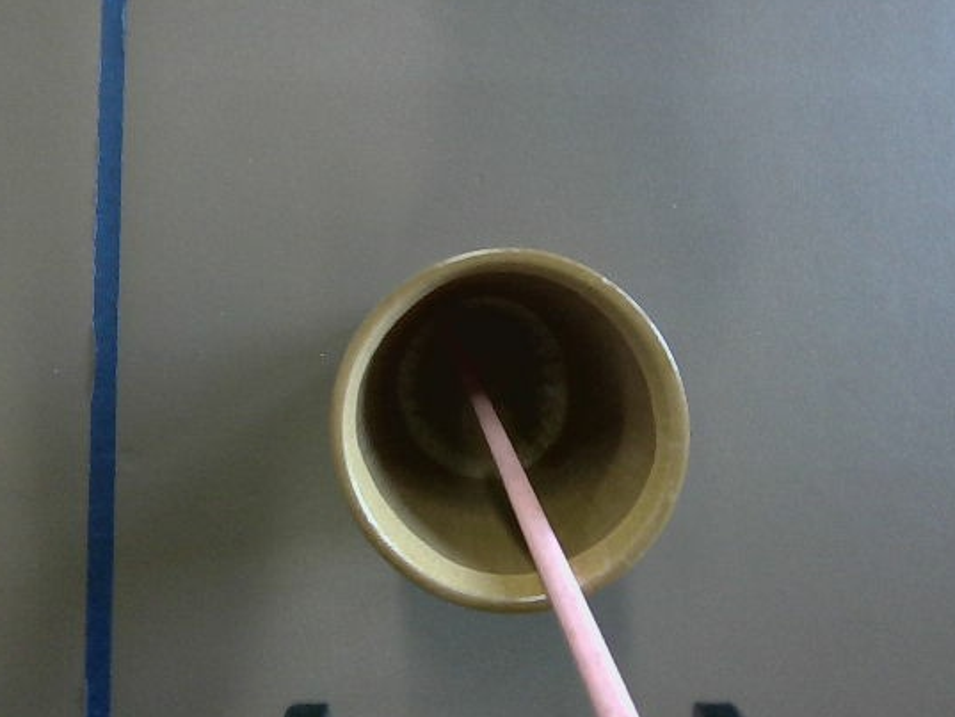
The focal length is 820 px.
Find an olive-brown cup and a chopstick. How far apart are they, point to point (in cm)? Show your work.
Olive-brown cup: pixel (369, 491), depth ≈ 19.1 cm
Chopstick: pixel (550, 561), depth ≈ 18.1 cm
Gap across the image ≈ 4.3 cm
Depth gap = 19.1 - 18.1 = 1.0 cm
Total distance = sqrt(gap across the image^2 + depth gap^2) = sqrt(4.3^2 + 1.0^2) = 4.4 cm
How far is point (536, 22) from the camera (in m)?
0.324
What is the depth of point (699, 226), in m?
0.321
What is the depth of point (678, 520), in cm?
31.6
